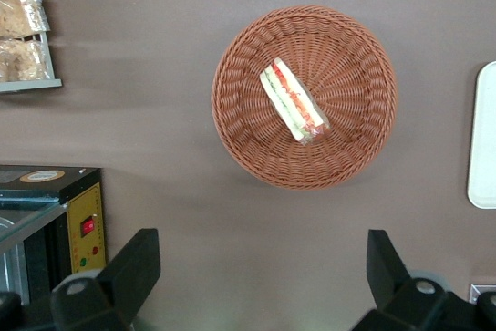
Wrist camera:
Question: lateral offset of the sandwich from the end effector's fingertips. Give it in cm. Number only. Count right as positive.
Answer: 1.7

Question: how far ahead of the gripper tips is the sandwich along its axis
Give it in cm. Number only.
Answer: 36.3

Question: What's the end-effector-frame vertical offset between the gripper's line and the sandwich in cm? Number only. Positive means down.
Answer: -2.2

